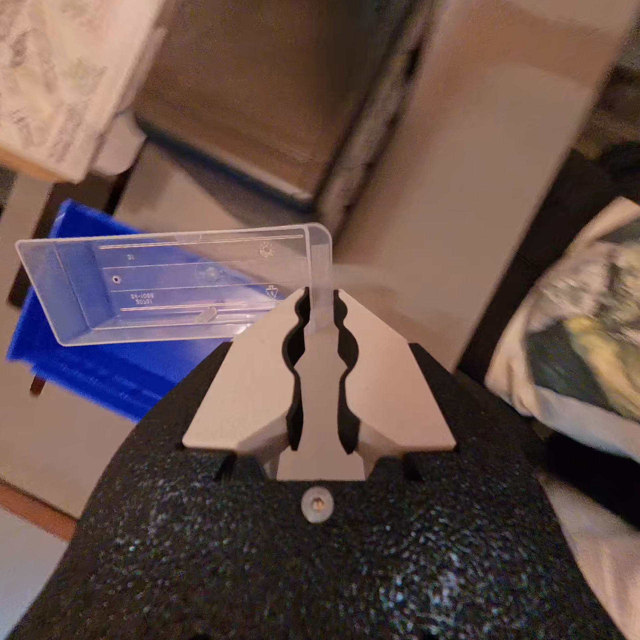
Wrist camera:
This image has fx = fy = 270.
What's the distance to the surface at <592, 475> from the camera position? Tell me briefly. I'd estimate 0.394 m.
The surface at <2, 374> or the surface at <544, 35>, farther from camera? Tell me briefly. It would be the surface at <2, 374>.
is the surface at <99, 471> behind the surface at <487, 40> depth-wise
Return a boolean. True
What's the straight distance from the surface at <99, 471> over to the surface at <544, 35>? Tell me briefly. Around 0.928 m.
Depth estimate for the surface at <0, 589>, please. Tell me briefly. 0.428 m, roughly.
distance camera the surface at <51, 536>
Tell me briefly. Depth: 0.419 m.
